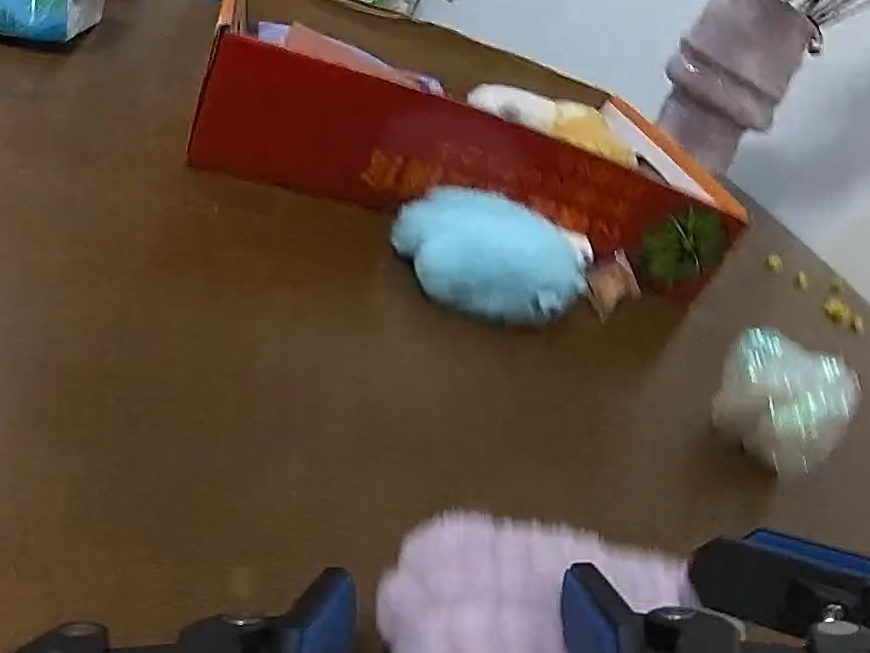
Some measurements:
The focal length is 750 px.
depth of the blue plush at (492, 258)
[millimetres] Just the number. 320
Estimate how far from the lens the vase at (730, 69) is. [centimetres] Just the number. 70.5
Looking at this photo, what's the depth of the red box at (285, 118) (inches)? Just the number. 12.9
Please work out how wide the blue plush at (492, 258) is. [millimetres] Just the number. 90
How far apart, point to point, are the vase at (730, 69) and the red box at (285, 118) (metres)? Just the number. 0.571
